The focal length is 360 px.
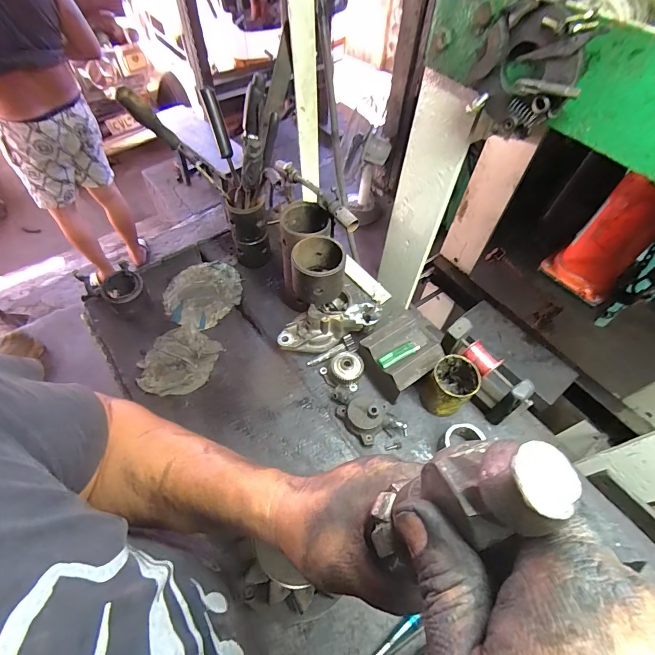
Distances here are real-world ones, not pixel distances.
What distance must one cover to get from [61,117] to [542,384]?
6.427 ft

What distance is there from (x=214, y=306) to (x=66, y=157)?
134.6cm

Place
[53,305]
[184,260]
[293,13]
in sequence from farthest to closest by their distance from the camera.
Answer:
[53,305] → [184,260] → [293,13]

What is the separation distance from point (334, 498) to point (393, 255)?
820 mm

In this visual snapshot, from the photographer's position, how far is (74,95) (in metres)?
1.41

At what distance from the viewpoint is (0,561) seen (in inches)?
6.76

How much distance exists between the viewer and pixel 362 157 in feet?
6.72

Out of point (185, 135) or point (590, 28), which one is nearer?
point (590, 28)

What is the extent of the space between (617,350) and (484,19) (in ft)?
5.66

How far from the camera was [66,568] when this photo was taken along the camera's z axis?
0.630ft

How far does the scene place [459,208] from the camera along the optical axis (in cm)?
108.4

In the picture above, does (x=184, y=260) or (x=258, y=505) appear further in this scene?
(x=184, y=260)

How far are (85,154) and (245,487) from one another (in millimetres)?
1948

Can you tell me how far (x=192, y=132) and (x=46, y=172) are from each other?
98.3 centimetres

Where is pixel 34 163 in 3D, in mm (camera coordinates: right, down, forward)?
(-1212, -679, 1499)

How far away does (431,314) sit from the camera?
140.5 cm

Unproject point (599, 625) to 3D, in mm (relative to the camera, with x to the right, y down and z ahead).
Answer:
(69, 76, 92)

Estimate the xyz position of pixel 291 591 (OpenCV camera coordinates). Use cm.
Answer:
(-3.2, 23.8, 32.6)

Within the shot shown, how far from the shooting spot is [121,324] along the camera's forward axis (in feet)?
2.58

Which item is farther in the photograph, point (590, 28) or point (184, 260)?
point (184, 260)

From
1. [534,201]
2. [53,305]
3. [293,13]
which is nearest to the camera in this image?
[293,13]

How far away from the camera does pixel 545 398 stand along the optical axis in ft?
2.92

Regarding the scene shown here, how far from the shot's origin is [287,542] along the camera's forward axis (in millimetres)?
249
